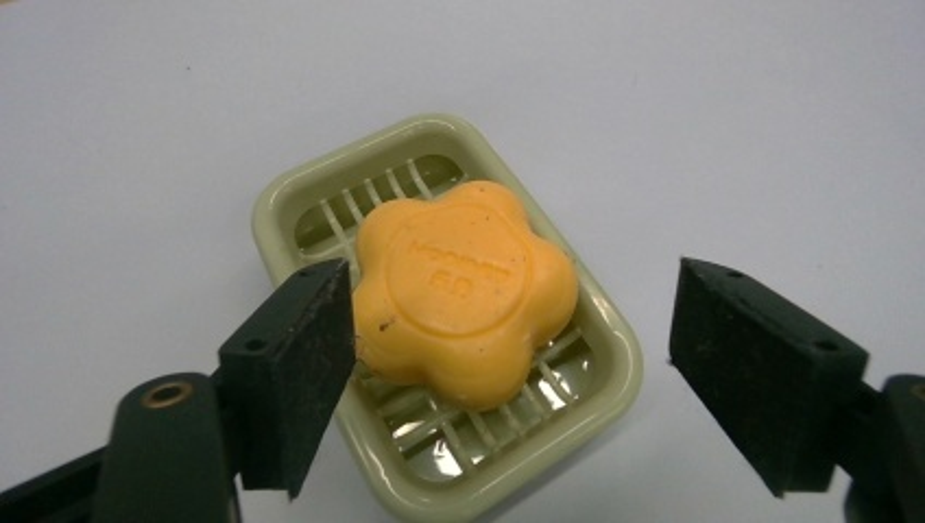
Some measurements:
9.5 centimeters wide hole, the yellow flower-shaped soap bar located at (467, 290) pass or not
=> yes
